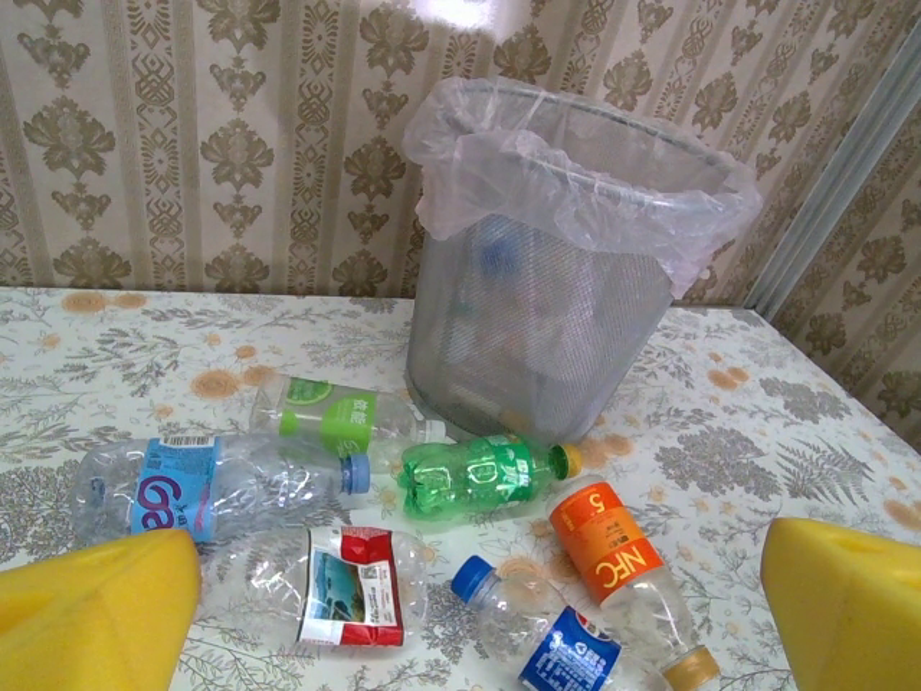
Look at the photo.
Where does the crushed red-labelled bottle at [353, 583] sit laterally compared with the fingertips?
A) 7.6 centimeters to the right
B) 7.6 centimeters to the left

B

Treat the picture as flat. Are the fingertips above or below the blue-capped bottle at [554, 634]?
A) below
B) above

B

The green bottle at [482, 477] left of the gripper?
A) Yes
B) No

B

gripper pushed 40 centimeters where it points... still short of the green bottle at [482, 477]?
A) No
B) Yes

A

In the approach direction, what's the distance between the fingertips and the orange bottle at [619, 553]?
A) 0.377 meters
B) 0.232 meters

B

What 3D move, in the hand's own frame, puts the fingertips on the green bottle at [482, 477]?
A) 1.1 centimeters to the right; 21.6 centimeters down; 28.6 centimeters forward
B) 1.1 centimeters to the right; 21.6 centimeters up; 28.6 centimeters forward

A

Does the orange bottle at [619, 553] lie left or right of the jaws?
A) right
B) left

A

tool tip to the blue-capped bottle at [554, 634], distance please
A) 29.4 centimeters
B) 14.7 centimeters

A

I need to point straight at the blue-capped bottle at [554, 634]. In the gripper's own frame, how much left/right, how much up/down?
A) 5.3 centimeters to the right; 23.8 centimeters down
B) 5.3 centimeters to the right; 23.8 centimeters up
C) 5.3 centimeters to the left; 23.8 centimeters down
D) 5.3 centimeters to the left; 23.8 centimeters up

A

